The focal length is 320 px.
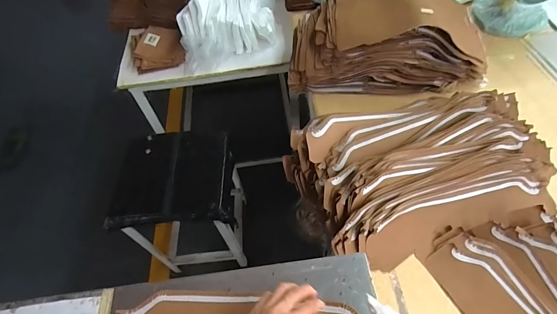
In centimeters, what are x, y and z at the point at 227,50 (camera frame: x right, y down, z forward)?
(-17.7, -37.3, 111.8)

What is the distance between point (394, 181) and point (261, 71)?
2.297 ft

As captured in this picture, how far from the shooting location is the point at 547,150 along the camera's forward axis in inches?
27.63

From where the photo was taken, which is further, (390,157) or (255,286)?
(390,157)

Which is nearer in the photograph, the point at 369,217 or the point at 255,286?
the point at 255,286

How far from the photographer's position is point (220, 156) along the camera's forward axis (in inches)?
42.35

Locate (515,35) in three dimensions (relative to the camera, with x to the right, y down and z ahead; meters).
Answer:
(0.732, -0.376, 0.987)

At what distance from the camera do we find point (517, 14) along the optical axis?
1.006 meters

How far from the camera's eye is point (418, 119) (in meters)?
0.689

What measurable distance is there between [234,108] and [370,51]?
141.8cm

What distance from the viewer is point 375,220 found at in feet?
1.995

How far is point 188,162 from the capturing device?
1.060 m

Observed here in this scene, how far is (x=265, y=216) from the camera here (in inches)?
59.35

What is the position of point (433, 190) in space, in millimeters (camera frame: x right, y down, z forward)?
(305, 66, 628)

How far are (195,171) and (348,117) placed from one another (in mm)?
557

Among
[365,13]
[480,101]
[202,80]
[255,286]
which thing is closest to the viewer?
[255,286]

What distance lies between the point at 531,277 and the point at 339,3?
2.576ft

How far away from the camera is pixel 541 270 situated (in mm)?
556

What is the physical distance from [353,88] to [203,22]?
22.36 inches

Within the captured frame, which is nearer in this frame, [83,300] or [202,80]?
[83,300]

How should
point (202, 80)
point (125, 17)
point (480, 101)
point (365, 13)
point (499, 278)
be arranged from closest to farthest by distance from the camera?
point (499, 278) → point (480, 101) → point (365, 13) → point (202, 80) → point (125, 17)

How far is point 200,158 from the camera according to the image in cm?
107.7

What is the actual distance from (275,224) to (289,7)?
2.965 feet
